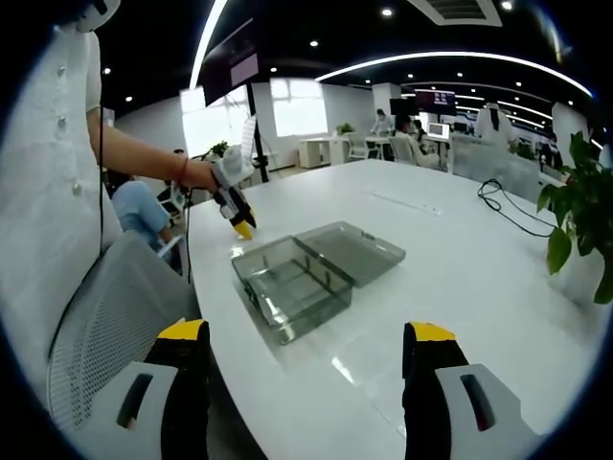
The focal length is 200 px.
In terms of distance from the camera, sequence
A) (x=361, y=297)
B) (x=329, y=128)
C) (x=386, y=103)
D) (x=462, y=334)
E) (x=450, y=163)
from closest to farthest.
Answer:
(x=462, y=334) < (x=361, y=297) < (x=450, y=163) < (x=386, y=103) < (x=329, y=128)

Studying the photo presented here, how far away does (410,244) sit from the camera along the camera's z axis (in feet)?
1.190

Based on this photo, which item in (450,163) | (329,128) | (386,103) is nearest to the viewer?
(450,163)

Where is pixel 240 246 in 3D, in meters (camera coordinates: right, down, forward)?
(-0.148, 0.028, 0.434)

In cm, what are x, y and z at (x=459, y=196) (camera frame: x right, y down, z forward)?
(54.0, -13.3, 56.5)

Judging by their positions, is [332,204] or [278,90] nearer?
[332,204]

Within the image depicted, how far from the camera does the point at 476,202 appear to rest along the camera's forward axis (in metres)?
0.512

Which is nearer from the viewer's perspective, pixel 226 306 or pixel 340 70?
pixel 226 306

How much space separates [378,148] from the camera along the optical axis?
10.769 ft

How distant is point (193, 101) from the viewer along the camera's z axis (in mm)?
3530

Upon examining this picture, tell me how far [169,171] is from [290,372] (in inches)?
15.95

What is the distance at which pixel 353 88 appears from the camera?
5.235 m

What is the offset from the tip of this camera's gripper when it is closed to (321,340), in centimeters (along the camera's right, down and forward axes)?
(1.2, 6.4, 9.1)

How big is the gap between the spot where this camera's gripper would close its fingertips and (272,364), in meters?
0.115

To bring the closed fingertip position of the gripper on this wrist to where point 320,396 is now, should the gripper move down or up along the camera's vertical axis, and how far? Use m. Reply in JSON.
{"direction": "down", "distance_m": 0.098}

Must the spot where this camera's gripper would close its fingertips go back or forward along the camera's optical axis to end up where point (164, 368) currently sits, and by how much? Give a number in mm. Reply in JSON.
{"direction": "back", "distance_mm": 50}

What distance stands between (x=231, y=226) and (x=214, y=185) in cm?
17.6

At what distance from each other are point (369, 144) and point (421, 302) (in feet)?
11.874

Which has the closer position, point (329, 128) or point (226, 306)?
point (226, 306)

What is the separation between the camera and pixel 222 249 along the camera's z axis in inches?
16.98

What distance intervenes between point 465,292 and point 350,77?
6.390m

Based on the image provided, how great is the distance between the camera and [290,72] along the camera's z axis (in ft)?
13.629

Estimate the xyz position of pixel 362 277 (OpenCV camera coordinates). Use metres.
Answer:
(0.075, 0.058, 0.263)

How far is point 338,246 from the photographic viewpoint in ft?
1.130

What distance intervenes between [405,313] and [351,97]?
22.666 feet

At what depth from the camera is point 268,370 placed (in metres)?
0.184

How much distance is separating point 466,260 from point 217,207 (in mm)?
775
